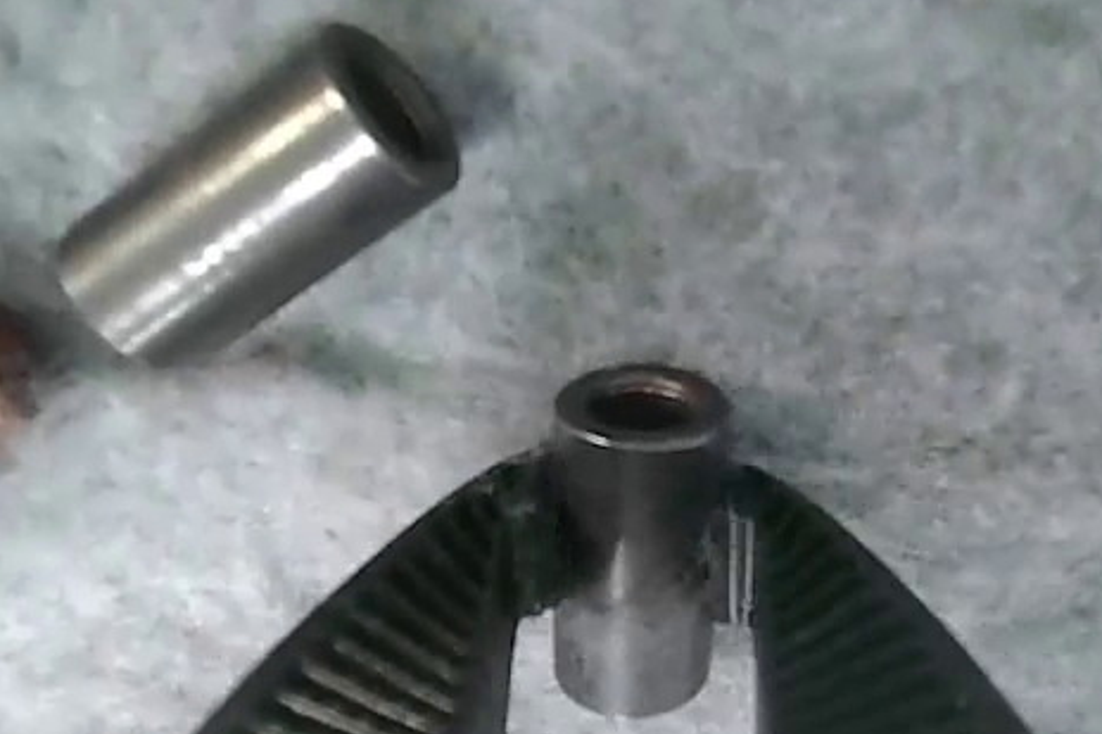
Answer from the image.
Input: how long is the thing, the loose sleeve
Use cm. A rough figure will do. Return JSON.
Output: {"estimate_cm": 4}
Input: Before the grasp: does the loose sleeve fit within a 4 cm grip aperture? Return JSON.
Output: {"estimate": true}
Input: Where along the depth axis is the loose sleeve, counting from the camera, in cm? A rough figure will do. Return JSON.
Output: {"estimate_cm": 9}
